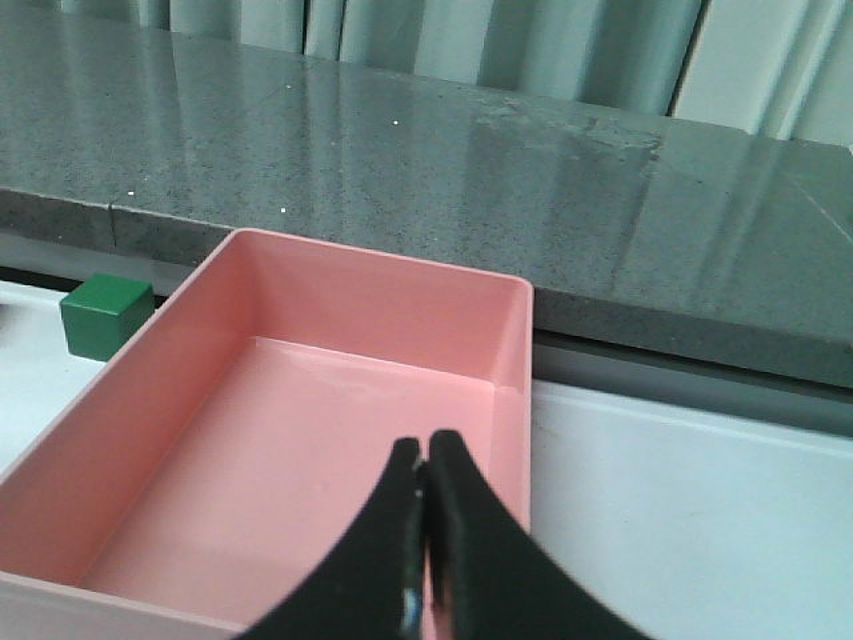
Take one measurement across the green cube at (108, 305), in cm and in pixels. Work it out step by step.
Physical size ≈ 7.1 cm
Opposite edges: (68, 346), (134, 280)
Size in the image = √((134 - 68)² + (346 - 280)²) = 93 px
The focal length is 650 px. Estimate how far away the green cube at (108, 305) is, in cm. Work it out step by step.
Distance from the camera = focal length × physical size / size in the image = 650 × 7.1 / 93 = 49.6 cm
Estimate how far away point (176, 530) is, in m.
0.394
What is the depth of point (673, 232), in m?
0.653
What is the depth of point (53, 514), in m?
0.330
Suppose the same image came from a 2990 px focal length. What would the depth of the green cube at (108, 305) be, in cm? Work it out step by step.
Distance from the camera = focal length × physical size / size in the image = 2990 × 7.1 / 93 = 228.3 cm
